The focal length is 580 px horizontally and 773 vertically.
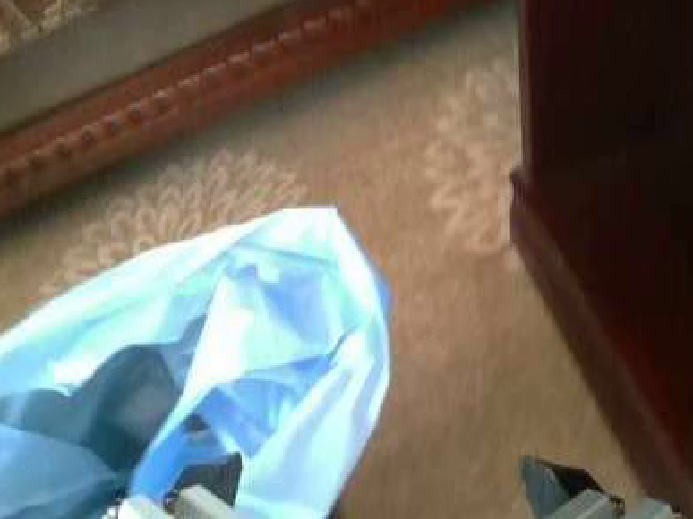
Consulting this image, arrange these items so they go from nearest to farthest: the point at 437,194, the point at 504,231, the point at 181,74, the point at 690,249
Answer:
the point at 690,249 < the point at 504,231 < the point at 437,194 < the point at 181,74

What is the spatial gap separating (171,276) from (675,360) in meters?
0.401

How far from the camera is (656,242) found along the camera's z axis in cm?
54.6

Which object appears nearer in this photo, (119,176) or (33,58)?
(33,58)

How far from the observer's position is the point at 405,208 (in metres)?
0.787

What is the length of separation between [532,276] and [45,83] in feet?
2.263

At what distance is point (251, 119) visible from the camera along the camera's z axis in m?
1.020

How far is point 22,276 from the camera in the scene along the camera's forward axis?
3.024ft

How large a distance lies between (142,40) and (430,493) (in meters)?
0.618

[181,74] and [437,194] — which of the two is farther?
[181,74]

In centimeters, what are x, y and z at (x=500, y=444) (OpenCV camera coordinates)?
(14.7, 13.2, 55.1)

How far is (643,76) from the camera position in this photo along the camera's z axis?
0.599 m

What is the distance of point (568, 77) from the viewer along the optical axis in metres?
0.582

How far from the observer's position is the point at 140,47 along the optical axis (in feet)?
2.755

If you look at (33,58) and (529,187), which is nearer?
(529,187)

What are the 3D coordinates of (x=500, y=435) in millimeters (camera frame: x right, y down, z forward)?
(148, 127, 558)

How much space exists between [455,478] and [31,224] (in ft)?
2.701

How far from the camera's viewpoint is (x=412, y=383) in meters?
0.620

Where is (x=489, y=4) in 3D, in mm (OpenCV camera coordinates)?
(254, -339, 1039)

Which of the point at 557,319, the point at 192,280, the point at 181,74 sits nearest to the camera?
the point at 192,280

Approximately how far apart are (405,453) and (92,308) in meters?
0.355

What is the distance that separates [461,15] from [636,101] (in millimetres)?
486

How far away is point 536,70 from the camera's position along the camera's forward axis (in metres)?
0.571
